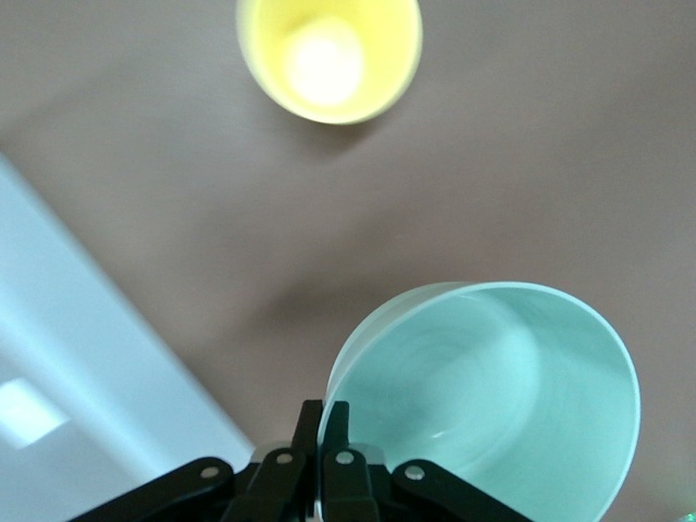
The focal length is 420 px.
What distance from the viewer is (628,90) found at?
0.282 m

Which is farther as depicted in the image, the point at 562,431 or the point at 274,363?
the point at 274,363

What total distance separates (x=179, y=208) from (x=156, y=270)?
0.046 metres

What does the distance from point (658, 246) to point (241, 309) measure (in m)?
0.319

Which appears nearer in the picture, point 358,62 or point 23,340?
point 358,62

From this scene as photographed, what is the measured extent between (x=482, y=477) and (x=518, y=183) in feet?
0.641

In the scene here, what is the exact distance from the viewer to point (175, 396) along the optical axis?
28.8 centimetres

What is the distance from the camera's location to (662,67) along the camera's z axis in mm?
280

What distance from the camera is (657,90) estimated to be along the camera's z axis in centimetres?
28.5

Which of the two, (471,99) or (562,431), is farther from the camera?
(471,99)

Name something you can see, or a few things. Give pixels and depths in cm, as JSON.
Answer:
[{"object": "yellow cup", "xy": [330, 53], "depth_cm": 24.6}]

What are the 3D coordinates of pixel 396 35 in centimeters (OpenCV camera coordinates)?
(2.3, -11.6, 21.1)

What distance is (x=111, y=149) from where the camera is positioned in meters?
0.254

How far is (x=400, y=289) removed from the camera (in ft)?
1.009

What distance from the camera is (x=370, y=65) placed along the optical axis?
0.241 metres

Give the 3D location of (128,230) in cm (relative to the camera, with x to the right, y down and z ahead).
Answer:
(-14.3, -2.3, 27.0)

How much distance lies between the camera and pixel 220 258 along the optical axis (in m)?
0.284

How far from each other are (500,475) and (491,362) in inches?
1.94
